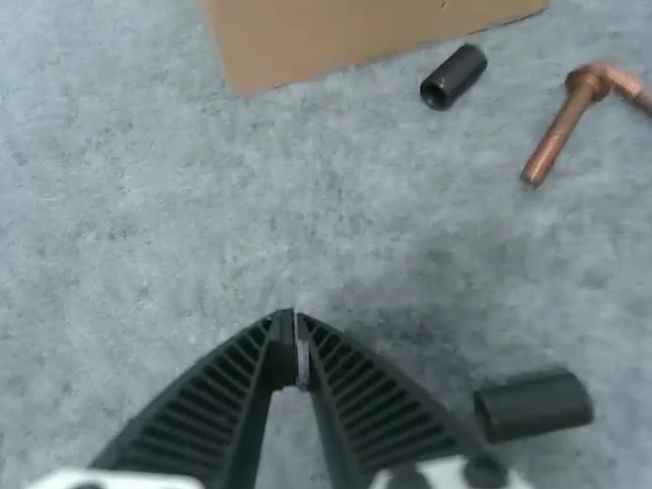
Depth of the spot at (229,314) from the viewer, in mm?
Looks like 204 millimeters.
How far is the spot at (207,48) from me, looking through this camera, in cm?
Somewhere near 28.9 centimeters.
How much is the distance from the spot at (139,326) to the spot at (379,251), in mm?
Roughly 105 millimeters.
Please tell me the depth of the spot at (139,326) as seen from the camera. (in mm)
I'd estimate 204 millimeters.
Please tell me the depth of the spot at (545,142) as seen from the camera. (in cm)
22.8 centimeters or so.
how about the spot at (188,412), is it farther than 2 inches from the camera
yep
